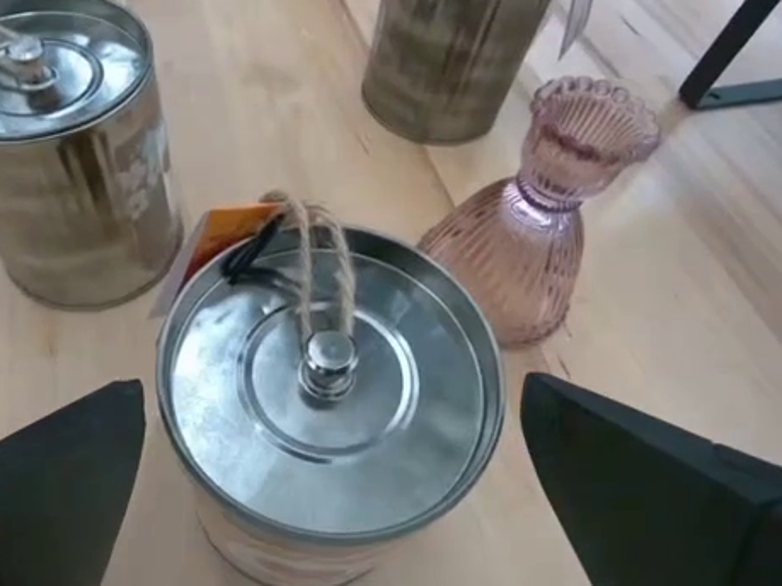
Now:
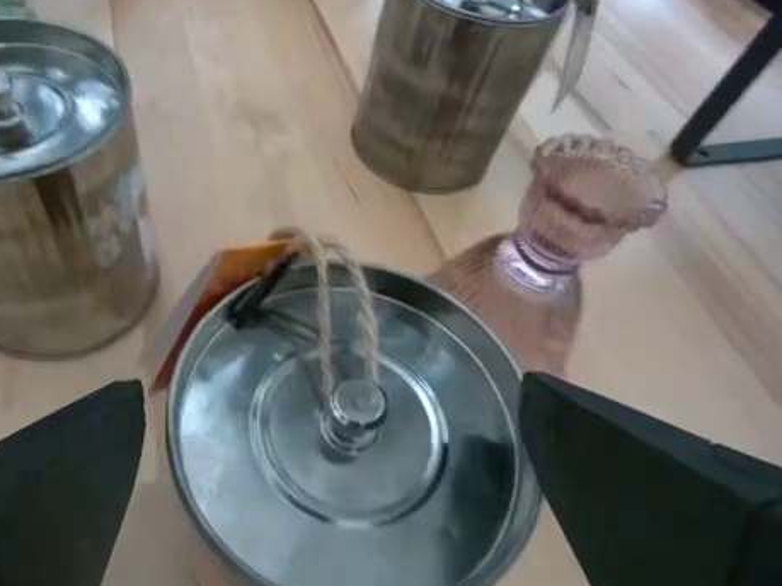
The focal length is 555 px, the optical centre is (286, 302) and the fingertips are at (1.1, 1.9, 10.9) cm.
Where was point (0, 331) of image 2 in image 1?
[40, 283]
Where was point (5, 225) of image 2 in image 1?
[43, 181]
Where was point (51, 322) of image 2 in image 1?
[87, 274]
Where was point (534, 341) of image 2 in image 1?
[537, 278]
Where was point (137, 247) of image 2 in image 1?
[163, 200]
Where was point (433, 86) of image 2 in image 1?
[439, 37]
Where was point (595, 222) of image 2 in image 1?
[590, 159]
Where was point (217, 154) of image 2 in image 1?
[232, 111]
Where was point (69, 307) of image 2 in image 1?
[102, 259]
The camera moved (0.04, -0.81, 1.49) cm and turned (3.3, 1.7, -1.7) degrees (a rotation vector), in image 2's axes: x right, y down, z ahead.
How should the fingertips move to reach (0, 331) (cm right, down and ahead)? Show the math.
In image 1: (40, 283)
Lens distortion: small
Corrected for the turn = (40, 283) rotated by (-3.3, -1.7, 1.7) degrees = (20, 307)
Disparity in y = 307 - 331 = -24 px
Pixels from centre = 307 - 302 = 5 px
Depth = (focal length · move down - pixels from centre · move ahead) / disparity = (555 · (-0.81) - 5 · 1.49) / (-24) = (-449.55 - 7.45) / (-24) = -457 / (-24) = 19.0 cm
Right of the camera = (x - centre x) · depth / focal length = (0 - 286) · 19.0 / 555 = -9.8 cm
Down from the camera = (y - centre y) · depth / focal length = (331 - 302) · 19.0 / 555 = 1.0 cm
Offset = (right, down, depth) - fingertips = (-9.8, 1.0, 19.0) - (1.1, 1.9, 10.9) = (-10.9, -0.9, 8.1) cm
Between the fingers? no
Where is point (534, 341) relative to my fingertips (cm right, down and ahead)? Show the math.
In image 1: (537, 278)
Lens distortion: small
Corrected for the turn = (537, 278) rotated by (-3.3, -1.7, 1.7) degrees = (517, 317)
Disparity in y = 317 - 341 = -24 px
Pixels from centre = 317 - 302 = 15 px
Depth = (focal length · move down - pixels from centre · move ahead) / disparity = (555 · (-0.81) - 15 · 1.49) / (-24) = (-449.55 - 22.35) / (-24) = -471.9 / (-24) = 19.7 cm
Right of the camera = (x - centre x) · depth / focal length = (534 - 286) · 19.7 / 555 = 8.8 cm
Down from the camera = (y - centre y) · depth / focal length = (341 - 302) · 19.7 / 555 = 1.4 cm
Offset = (right, down, depth) - fingertips = (8.8, 1.4, 19.7) - (1.1, 1.9, 10.9) = (7.7, -0.5, 8.8) cm
Between the fingers? no
